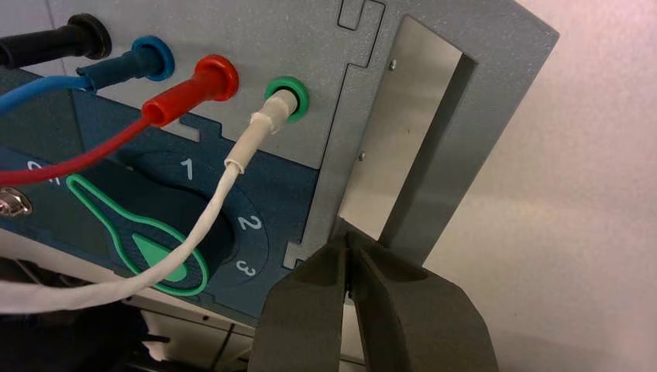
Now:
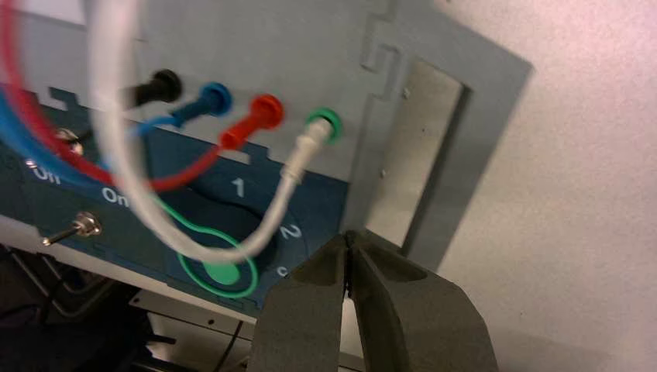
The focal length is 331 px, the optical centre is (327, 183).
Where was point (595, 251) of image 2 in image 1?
[593, 253]
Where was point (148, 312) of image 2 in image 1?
[141, 310]
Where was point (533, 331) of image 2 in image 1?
[528, 331]
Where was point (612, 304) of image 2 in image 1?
[610, 305]
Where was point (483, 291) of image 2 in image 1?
[476, 293]
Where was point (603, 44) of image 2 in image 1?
[607, 34]
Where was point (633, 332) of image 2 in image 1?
[630, 332]
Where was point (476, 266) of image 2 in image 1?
[468, 269]
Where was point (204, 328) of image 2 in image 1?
[198, 325]
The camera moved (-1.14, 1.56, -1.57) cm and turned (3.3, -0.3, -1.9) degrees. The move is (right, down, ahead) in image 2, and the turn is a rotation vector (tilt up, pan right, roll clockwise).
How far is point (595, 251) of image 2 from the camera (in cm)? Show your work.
In image 1: (593, 253)
Lens distortion: small
Corrected for the turn = (593, 253) rotated by (-3.3, 0.3, 1.9) degrees = (597, 283)
Disparity in y = 283 - 251 = 32 px
Pixels from centre = 283 - 183 = 100 px
Depth = (focal length · move down - pixels from centre · move ahead) / disparity = (331 · 1.56 - 100 · (-1.57)) / 32 = (516.36 - (-157)) / 32 = 673.36 / 32 = 21.0 cm
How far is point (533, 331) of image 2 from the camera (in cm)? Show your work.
In image 1: (528, 331)
Lens distortion: small
Corrected for the turn = (528, 331) rotated by (-3.3, 0.3, 1.9) degrees = (531, 362)
Disparity in y = 362 - 331 = 31 px
Pixels from centre = 362 - 183 = 179 px
Depth = (focal length · move down - pixels from centre · move ahead) / disparity = (331 · 1.56 - 179 · (-1.57)) / 31 = (516.36 - (-281.03)) / 31 = 797.39 / 31 = 25.7 cm
